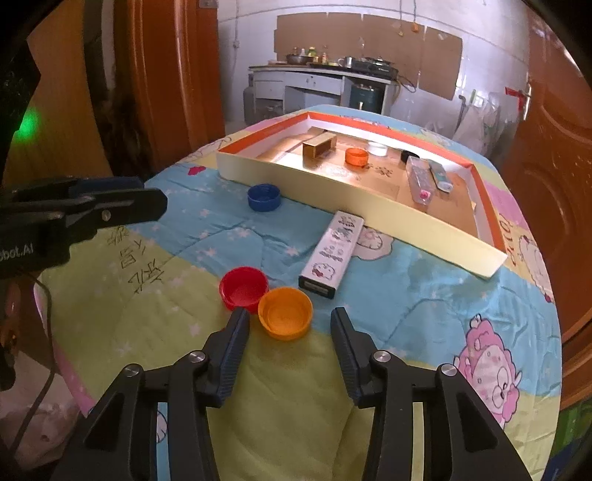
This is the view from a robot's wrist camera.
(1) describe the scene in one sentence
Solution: A black two-fingered gripper reaches over a table with a colourful cartoon tablecloth, where a shallow tray and several small items are laid out, with a kitchen-style counter in the background.
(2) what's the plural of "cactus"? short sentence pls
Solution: The plural of "cactus" is "cacti" or "cactuses".
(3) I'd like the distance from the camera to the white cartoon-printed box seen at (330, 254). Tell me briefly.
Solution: It's roughly 6.1 inches from the lens.
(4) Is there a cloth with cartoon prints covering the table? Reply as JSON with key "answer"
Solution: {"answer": "yes"}
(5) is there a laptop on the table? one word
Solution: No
